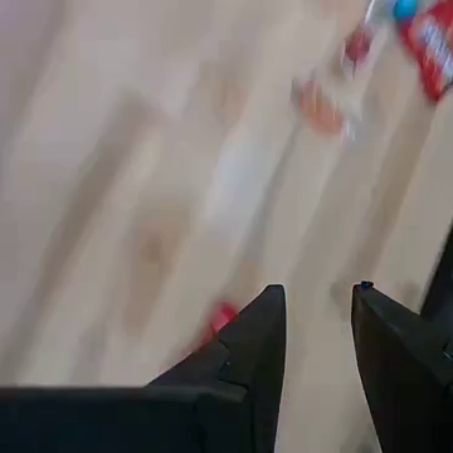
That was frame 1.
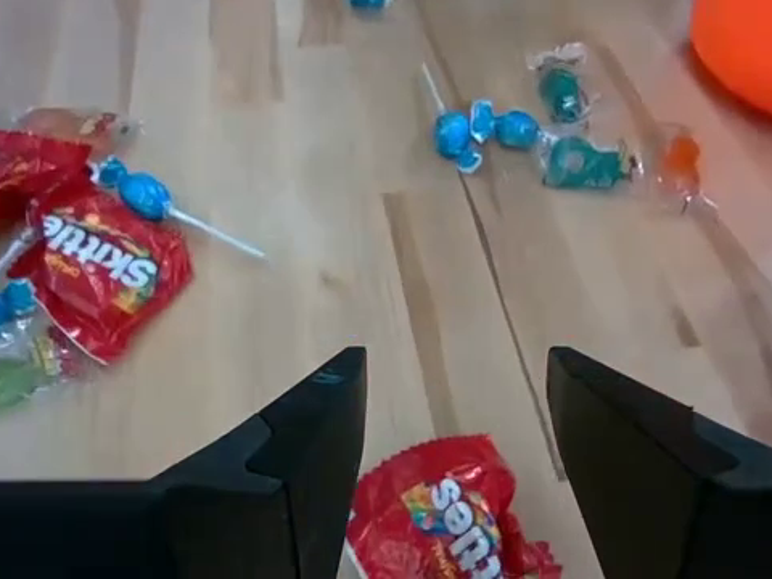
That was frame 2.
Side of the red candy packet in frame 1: right.
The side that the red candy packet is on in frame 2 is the left.
